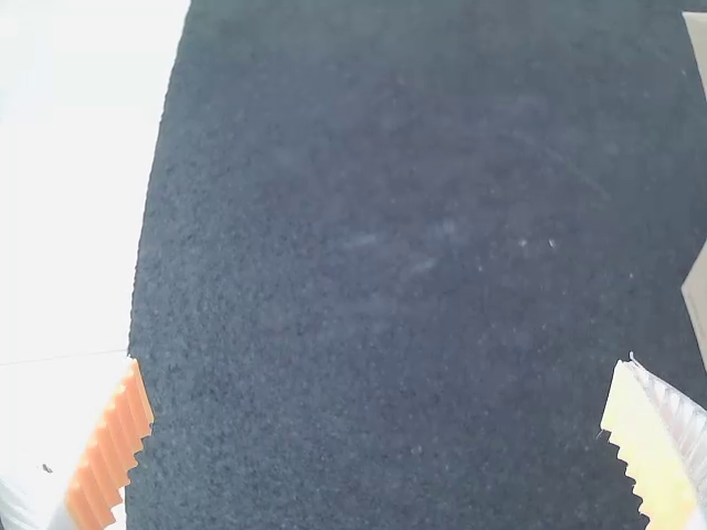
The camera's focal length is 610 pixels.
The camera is 0.355m above the floor.
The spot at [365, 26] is 0.000m above the floor.
